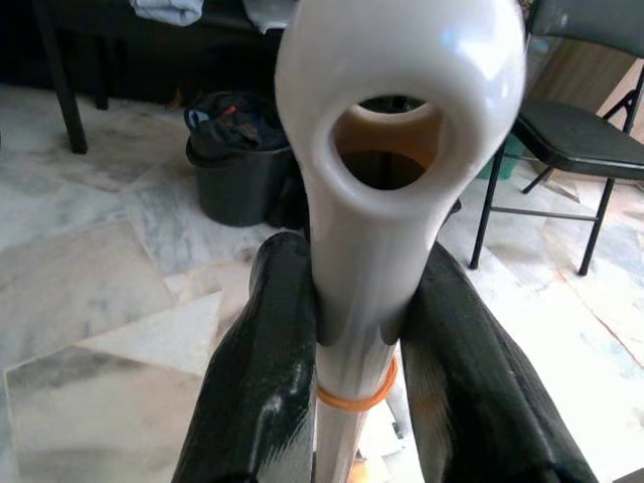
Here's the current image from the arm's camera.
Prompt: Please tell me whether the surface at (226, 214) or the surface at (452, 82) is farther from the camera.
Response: surface at (226, 214)

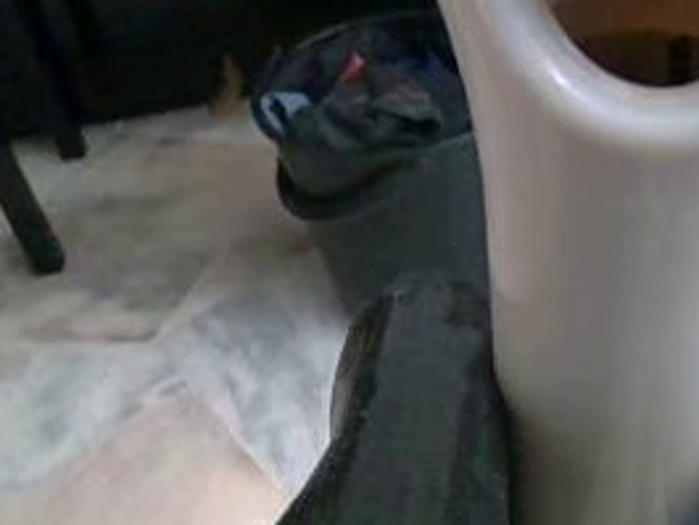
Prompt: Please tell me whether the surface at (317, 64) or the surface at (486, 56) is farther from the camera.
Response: surface at (317, 64)

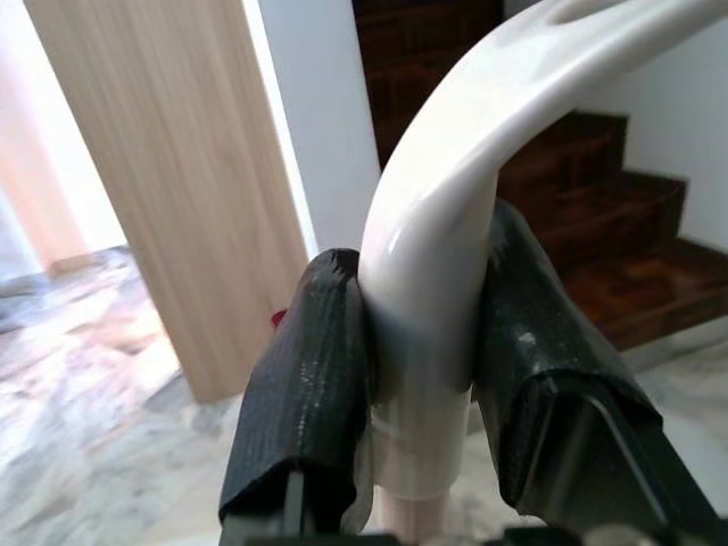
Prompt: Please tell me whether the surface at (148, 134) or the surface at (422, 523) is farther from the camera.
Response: surface at (148, 134)

